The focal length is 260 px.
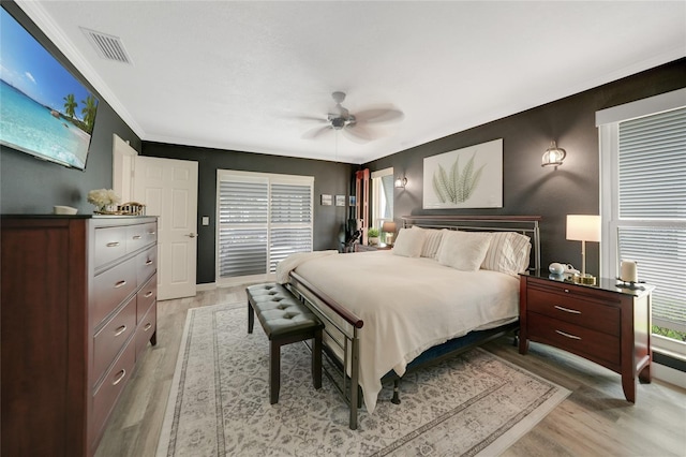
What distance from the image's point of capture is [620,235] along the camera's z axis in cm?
245

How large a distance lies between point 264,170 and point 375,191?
2409 mm

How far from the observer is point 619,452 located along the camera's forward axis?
1511mm

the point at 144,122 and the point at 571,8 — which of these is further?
the point at 144,122

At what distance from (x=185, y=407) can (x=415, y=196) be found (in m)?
4.15

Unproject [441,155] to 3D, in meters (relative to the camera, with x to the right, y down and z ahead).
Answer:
(1.55, -1.16, 4.11)

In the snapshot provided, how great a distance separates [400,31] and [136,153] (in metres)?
4.17

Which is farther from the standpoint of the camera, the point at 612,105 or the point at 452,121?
the point at 452,121

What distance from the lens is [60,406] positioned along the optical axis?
3.94ft

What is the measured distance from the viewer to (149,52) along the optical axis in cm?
213

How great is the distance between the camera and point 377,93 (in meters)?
2.79

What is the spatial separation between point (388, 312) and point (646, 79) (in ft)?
9.85

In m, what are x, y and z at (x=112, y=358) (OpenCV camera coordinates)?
(-1.38, 0.78, 1.55)

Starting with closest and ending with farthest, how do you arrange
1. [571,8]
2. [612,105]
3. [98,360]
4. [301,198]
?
[98,360], [571,8], [612,105], [301,198]

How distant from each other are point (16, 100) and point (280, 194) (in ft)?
13.3

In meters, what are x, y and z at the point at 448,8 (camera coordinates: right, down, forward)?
(0.67, -1.39, 1.65)

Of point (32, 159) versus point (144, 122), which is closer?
point (32, 159)

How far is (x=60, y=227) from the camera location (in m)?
1.19

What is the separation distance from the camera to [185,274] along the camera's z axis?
14.5ft

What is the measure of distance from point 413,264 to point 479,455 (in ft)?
6.04

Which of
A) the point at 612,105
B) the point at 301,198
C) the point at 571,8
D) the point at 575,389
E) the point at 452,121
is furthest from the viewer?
the point at 301,198

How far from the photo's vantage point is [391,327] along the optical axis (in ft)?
5.73

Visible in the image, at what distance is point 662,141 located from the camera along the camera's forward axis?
7.28ft
